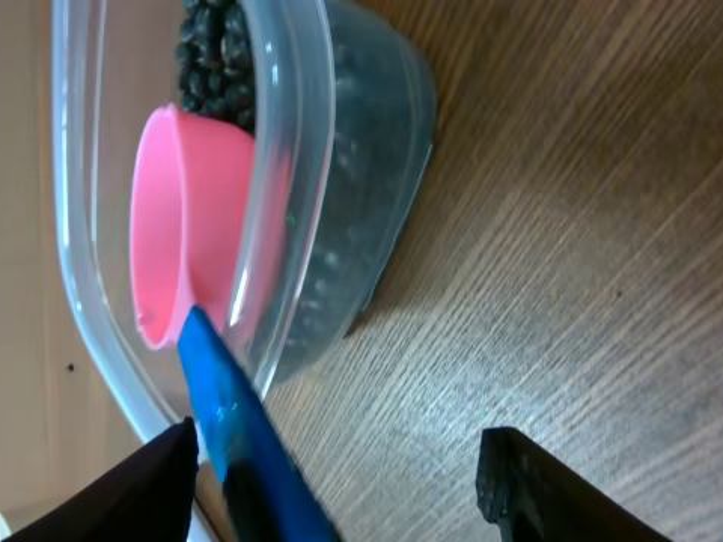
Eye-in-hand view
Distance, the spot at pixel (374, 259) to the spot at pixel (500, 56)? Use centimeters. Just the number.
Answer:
6.9
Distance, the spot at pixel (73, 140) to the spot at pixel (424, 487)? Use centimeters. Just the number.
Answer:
18.1
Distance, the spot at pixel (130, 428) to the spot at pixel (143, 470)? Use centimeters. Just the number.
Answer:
39.2
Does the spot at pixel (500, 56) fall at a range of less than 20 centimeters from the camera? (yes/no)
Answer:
yes
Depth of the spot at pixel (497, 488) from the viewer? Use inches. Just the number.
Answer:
3.7
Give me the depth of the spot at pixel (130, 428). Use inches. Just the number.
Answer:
16.2
